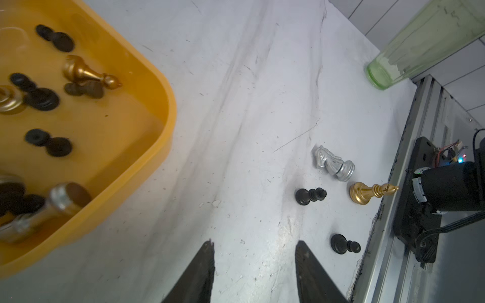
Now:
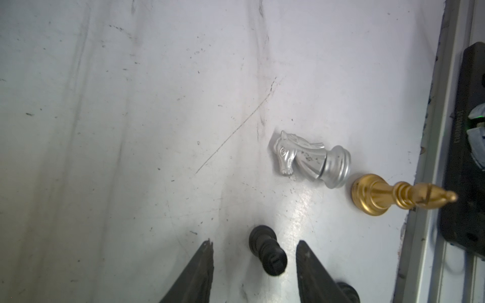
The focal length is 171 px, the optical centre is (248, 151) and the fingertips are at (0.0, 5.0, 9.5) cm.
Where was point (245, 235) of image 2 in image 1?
[293, 191]
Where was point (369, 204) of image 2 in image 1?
[359, 196]
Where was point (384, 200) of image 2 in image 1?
[368, 194]
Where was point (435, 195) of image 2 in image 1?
[390, 187]
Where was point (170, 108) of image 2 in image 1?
[267, 115]
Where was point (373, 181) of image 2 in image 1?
[362, 185]
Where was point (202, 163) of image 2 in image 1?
[278, 148]
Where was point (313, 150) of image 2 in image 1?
[336, 159]
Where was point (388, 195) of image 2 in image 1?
[370, 191]
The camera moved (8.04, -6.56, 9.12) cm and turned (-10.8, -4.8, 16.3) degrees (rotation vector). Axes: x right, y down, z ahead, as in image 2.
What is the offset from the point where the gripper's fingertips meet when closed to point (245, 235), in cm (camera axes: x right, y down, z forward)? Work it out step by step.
Match in image 1: (293, 191)
Lens distortion: small
With the camera's turn undone = (293, 191) rotated by (10.8, 4.8, -16.3) degrees = (313, 143)
Shift in y = 143 - 235 = -92 px
Pixels from centre = 143 - 151 = -8 px
Depth = (focal length · move down - pixels from centre · move ahead) / shift = (171 · (-6.56) - (-8) · 9.12) / (-92) = (-1121.76 - (-72.96)) / (-92) = -1048.8 / (-92) = 11.4 cm
Right of the camera ≈ -0.2 cm
Down from the camera ≈ 5.3 cm
Offset = (right, down, depth) - fingertips = (-0.2, 5.3, 11.4) - (0.0, 5.0, 9.5) = (-0.2, 0.3, 1.9) cm
Between the fingers? no
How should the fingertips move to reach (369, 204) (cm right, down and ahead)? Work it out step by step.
Match in image 1: (359, 196)
Lens distortion: small
With the camera's turn undone = (359, 196) rotated by (10.8, 4.8, -16.3) degrees = (383, 129)
Shift in y = 129 - 204 = -75 px
Pixels from centre = 129 - 151 = -22 px
Depth = (focal length · move down - pixels from centre · move ahead) / shift = (171 · (-6.56) - (-22) · 9.12) / (-75) = (-1121.76 - (-200.64)) / (-75) = -921.12 / (-75) = 12.3 cm
Right of the camera ≈ 8.7 cm
Down from the camera ≈ 3.6 cm
Offset = (right, down, depth) - fingertips = (8.7, 3.6, 12.3) - (0.0, 5.0, 9.5) = (8.7, -1.4, 2.8) cm
Between the fingers? no
